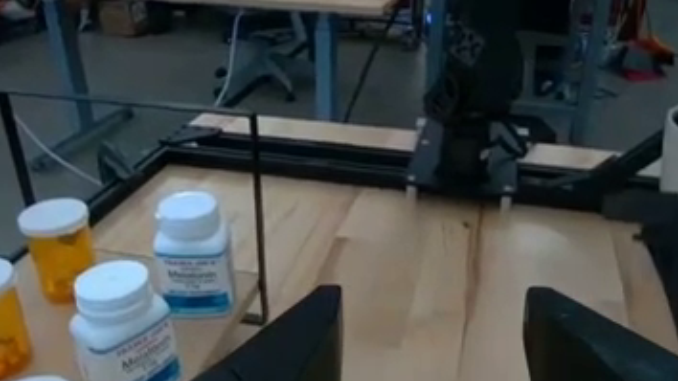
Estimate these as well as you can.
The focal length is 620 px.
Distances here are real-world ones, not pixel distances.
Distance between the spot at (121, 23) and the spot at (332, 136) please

Approx. 4407 mm

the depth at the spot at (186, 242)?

Approx. 420 mm

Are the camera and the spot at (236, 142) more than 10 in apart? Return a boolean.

True

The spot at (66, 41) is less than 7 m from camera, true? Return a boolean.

True

